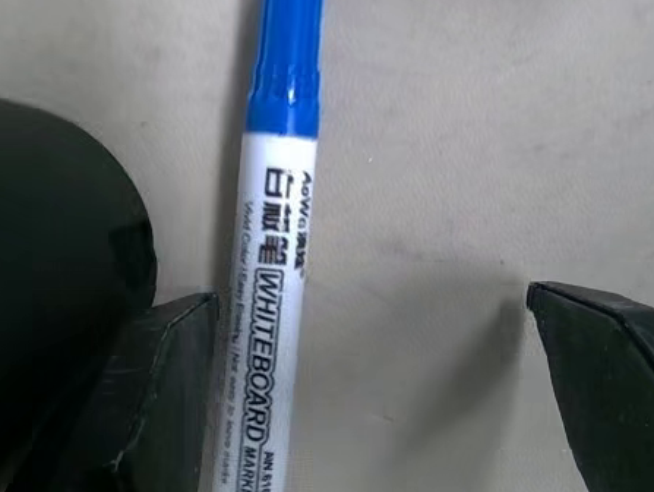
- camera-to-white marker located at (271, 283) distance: 10.4cm.
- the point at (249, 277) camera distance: 10.4cm.
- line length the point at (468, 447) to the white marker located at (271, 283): 5.3cm.
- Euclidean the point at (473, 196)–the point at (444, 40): 2.9cm.
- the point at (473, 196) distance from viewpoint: 10.8cm.
